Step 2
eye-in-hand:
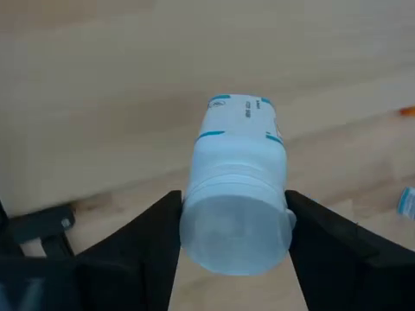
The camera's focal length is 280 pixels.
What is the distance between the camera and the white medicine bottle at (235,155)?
approx. 10.1 centimetres
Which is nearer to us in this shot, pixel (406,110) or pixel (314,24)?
pixel (314,24)
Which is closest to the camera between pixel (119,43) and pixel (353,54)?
pixel (119,43)
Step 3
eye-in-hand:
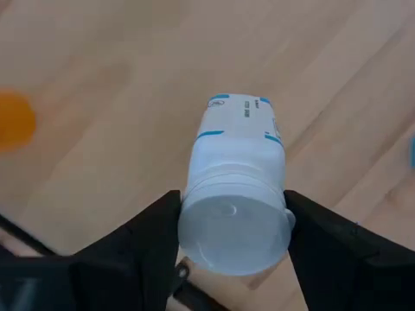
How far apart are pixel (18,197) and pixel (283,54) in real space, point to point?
approx. 21.2 centimetres
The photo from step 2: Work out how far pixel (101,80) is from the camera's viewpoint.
approx. 19.4 centimetres
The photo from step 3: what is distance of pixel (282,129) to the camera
approx. 20.5 centimetres
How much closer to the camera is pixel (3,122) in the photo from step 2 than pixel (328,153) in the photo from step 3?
18.2 centimetres
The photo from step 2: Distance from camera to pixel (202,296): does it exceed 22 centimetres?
yes
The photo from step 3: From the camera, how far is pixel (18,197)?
approx. 19.7 centimetres
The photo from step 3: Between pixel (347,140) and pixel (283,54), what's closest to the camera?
pixel (283,54)
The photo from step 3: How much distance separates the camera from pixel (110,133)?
approx. 19.5 centimetres
